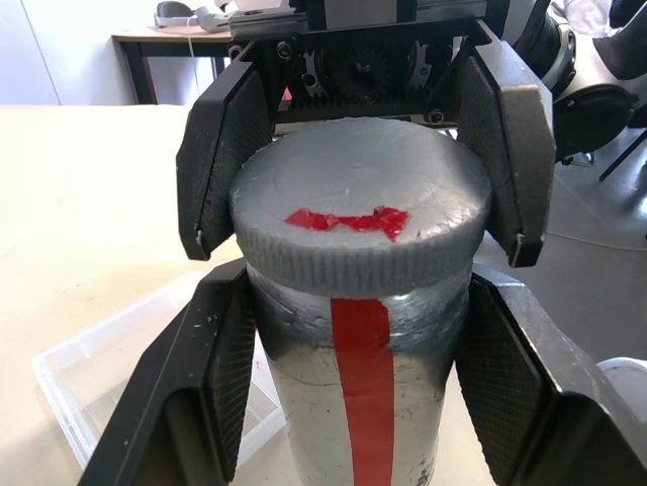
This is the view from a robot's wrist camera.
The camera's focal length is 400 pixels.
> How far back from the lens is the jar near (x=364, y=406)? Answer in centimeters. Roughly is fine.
8 centimeters
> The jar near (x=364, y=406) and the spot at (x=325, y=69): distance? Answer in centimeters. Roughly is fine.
9 centimeters
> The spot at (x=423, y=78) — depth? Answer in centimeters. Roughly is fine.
11 centimeters
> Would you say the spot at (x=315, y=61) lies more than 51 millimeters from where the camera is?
yes
